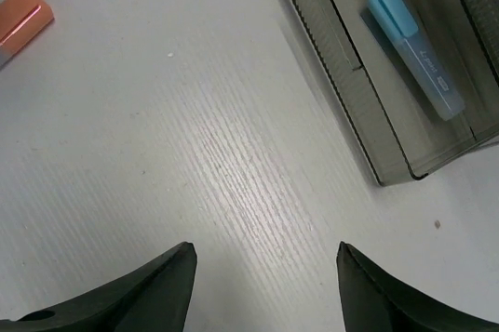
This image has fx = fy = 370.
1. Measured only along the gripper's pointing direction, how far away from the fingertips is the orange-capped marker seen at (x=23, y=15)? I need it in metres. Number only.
0.165
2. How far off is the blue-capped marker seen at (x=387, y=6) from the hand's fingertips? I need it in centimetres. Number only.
23.8
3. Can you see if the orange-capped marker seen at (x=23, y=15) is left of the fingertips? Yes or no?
Yes.
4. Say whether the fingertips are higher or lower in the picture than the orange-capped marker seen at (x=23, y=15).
Lower.
